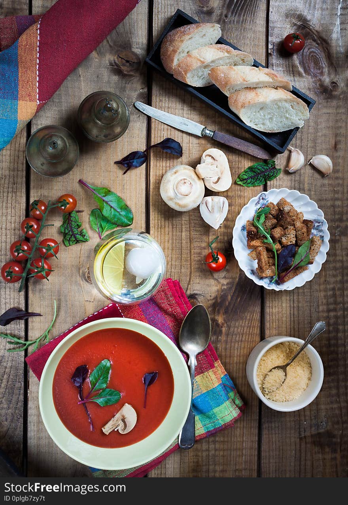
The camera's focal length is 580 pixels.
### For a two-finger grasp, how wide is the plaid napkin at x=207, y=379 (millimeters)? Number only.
245

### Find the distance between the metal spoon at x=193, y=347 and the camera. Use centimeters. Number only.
82.9

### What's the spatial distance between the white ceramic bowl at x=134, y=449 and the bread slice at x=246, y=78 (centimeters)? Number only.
53.5

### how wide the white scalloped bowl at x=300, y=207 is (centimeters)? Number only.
14.1

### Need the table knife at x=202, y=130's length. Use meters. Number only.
0.213

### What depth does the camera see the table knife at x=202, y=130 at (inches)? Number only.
33.2

